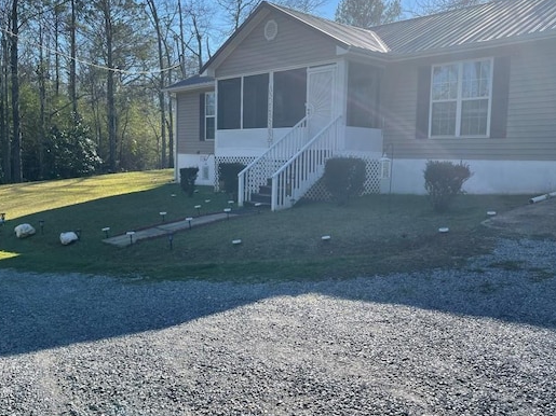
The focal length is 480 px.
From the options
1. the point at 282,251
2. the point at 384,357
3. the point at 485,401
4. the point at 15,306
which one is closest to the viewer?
the point at 485,401

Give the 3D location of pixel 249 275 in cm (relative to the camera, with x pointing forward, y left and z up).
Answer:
(608, 35, -85)

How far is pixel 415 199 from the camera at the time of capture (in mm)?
10430

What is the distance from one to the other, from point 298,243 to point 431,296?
3195mm

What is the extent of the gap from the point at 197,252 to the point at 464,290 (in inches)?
179

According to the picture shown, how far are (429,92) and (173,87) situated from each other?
32.7 ft

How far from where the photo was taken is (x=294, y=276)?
583cm

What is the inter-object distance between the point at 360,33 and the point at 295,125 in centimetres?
357

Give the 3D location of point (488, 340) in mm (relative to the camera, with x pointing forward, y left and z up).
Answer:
(3437, -1523, -956)

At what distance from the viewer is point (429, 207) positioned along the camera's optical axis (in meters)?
9.23

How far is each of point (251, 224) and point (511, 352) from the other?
245 inches

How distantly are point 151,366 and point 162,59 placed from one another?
31917 mm

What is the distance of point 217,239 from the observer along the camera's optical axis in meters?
8.25

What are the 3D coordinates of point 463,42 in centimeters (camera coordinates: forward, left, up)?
(1008, -400, 357)

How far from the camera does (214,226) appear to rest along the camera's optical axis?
927 centimetres

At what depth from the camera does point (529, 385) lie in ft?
9.09

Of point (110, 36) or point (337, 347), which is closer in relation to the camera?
point (337, 347)

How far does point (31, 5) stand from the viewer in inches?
1078

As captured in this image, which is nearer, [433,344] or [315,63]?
[433,344]

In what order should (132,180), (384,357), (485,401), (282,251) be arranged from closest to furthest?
(485,401) → (384,357) → (282,251) → (132,180)

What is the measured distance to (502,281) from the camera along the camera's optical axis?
470cm

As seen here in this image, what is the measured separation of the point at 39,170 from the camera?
27.8 meters

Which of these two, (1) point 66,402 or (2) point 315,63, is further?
(2) point 315,63
